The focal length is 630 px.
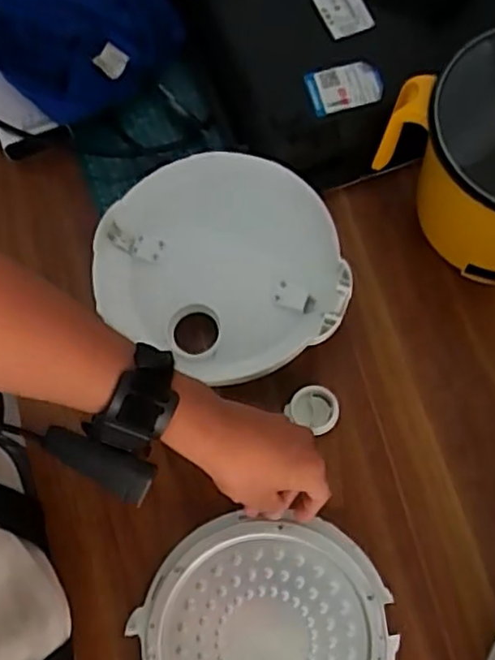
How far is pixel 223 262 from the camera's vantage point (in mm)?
561

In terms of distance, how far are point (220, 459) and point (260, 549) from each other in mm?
141

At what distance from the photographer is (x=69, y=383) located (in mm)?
365

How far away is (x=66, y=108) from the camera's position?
66.6 centimetres

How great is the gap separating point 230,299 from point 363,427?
0.523 ft

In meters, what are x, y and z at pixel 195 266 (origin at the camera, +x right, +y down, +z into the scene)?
(-0.044, -0.053, 0.568)

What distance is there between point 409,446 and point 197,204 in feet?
0.917

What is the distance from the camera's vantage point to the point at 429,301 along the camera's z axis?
0.577m

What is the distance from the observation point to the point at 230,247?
0.564 metres

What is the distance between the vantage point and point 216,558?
1.626ft

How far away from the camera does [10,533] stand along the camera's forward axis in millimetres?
421

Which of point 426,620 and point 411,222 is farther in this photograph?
point 411,222

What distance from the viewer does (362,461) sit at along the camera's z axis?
0.533 metres

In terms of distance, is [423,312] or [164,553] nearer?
[164,553]

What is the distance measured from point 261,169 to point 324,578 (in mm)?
349

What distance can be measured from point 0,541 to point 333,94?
0.460 metres

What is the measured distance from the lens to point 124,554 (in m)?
0.517

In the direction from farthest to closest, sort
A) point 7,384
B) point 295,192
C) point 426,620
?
1. point 295,192
2. point 426,620
3. point 7,384

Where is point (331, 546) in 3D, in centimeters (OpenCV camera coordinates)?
(6.8, 17.5, 49.1)

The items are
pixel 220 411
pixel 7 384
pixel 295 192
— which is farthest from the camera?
pixel 295 192

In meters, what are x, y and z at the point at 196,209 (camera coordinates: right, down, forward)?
(-0.043, -0.101, 0.572)

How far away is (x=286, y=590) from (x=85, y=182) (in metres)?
0.447

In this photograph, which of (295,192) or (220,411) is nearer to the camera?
(220,411)
